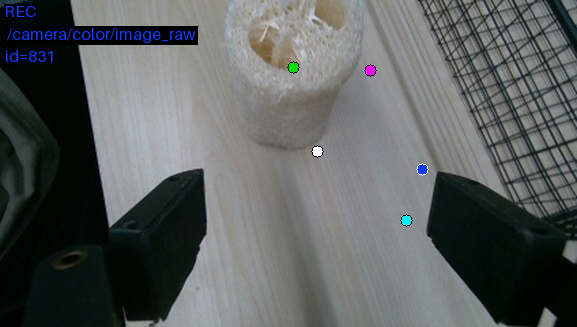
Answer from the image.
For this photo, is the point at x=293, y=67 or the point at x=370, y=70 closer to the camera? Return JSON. {"answer": "point at x=293, y=67"}
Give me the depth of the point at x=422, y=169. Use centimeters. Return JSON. {"answer_cm": 19}
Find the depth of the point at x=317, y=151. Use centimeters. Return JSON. {"answer_cm": 19}
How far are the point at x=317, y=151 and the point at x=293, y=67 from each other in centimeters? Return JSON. {"answer_cm": 8}
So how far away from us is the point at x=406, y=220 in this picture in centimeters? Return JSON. {"answer_cm": 18}
